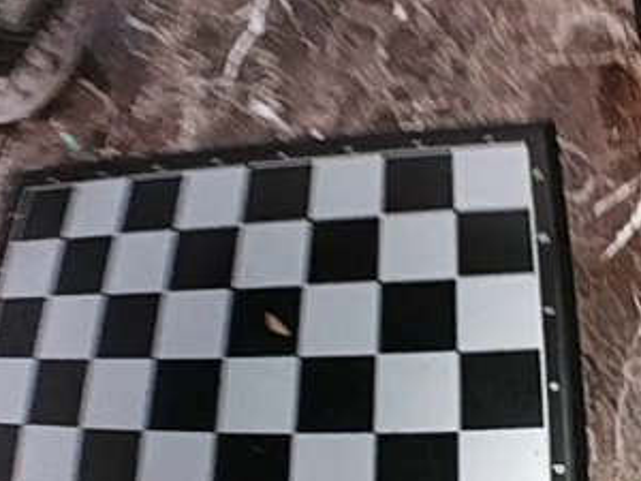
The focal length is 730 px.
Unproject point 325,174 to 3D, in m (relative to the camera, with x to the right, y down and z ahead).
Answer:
(0.002, -0.030, 0.330)

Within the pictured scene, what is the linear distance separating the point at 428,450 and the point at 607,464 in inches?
2.75

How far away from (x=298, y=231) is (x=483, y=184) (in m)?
0.083

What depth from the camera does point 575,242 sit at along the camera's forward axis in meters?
0.302

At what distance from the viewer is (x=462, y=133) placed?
12.83 inches

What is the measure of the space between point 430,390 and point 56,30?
0.309 meters

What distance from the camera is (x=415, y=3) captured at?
395 millimetres

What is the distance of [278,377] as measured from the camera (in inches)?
11.34

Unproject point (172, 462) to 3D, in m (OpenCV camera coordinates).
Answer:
(-0.060, 0.088, 0.281)

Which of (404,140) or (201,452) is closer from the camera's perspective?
(201,452)

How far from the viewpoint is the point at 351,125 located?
14.25 inches

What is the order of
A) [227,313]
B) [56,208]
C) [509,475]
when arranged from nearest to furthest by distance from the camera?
[509,475], [227,313], [56,208]

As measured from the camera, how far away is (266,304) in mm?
305

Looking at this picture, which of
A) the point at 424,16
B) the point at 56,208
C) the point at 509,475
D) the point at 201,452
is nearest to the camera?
the point at 509,475

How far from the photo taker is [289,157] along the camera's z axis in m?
0.343

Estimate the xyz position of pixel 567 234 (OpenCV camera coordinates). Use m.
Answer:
(0.100, -0.003, 0.288)

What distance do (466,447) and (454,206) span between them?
0.103 m

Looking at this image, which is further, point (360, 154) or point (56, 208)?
point (56, 208)

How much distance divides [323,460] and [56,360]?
0.441 ft

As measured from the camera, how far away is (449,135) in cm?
32.6

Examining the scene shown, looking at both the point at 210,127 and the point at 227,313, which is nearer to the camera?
the point at 227,313

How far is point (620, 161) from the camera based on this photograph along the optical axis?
1.036 ft

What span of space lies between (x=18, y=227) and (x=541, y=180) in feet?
0.854
